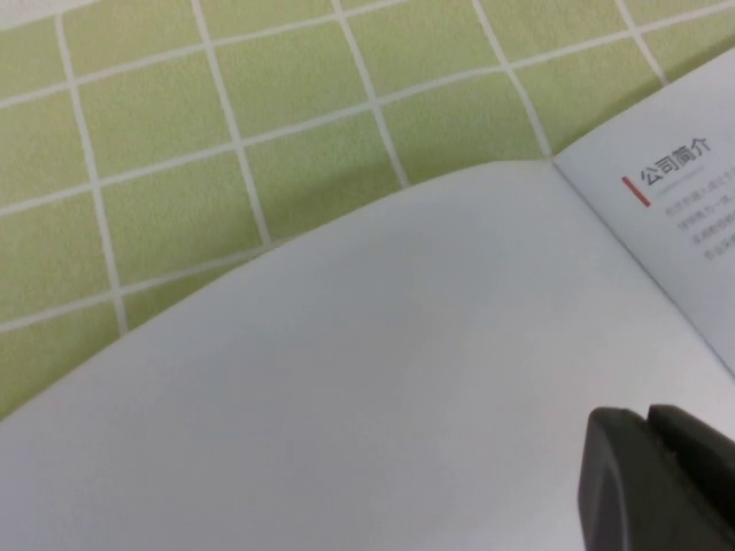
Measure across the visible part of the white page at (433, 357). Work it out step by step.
Physical size ~ 20.9 cm
Edge pixels: (98, 357), (712, 357)
Apparent size = 712 - 98 = 614 px
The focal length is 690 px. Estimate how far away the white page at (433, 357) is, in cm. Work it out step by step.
Depth = focal length * physical size / apparent size = 690 * 20.9 / 614 = 23.5 cm
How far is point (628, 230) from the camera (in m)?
0.255
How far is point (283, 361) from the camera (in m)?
0.240
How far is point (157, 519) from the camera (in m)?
0.220
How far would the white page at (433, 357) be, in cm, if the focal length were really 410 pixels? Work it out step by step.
Depth = focal length * physical size / apparent size = 410 * 20.9 / 614 = 14.0 cm
